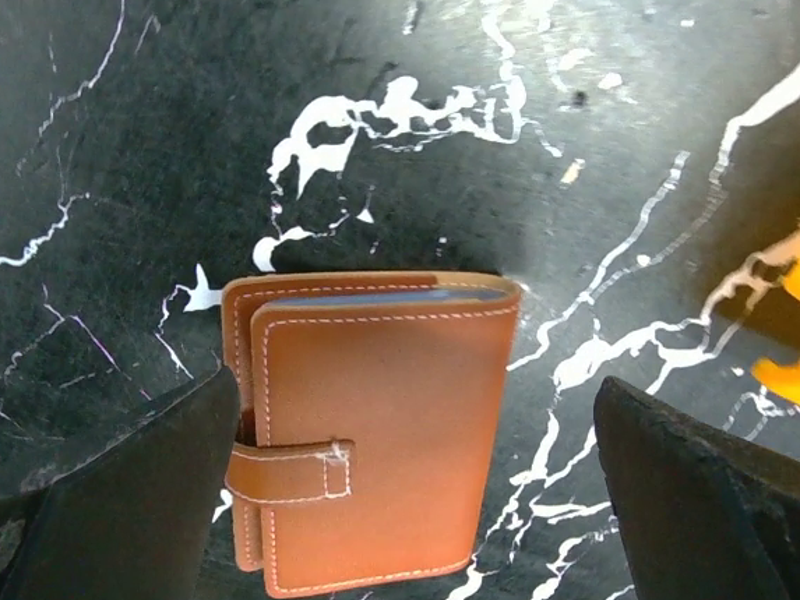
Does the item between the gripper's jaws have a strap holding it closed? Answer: Yes, a short strap wraps around its left edge onto the front.
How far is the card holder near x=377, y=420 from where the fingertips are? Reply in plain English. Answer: Right now, the card holder near x=377, y=420 is 2.2 cm from the gripper tips.
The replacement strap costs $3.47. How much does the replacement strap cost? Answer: The replacement strap costs $3.47.
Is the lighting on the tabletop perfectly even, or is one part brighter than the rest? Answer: It is uneven, with a brighter, glary area towards the upper right.
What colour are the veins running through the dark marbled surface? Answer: White
